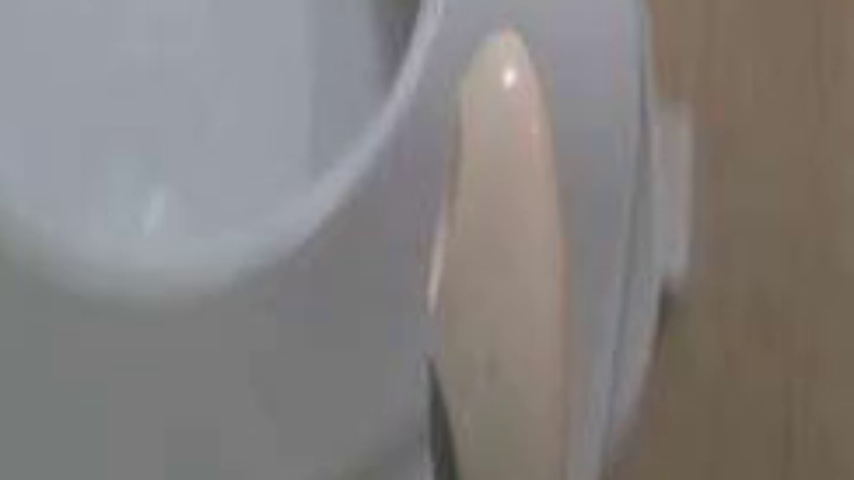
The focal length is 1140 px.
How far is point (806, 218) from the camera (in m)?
0.712
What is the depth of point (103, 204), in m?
0.381
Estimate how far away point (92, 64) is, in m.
0.388
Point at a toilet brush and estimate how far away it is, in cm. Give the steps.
Position in the image: (495, 341)
Edge pixels: (432, 359), (565, 359)
Span in the image = 565 − 432 = 133 px
Actual span ≈ 2.2 cm
Depth = focal length × actual span / span in the image = 1140 × 2.2 / 133 = 18.9 cm
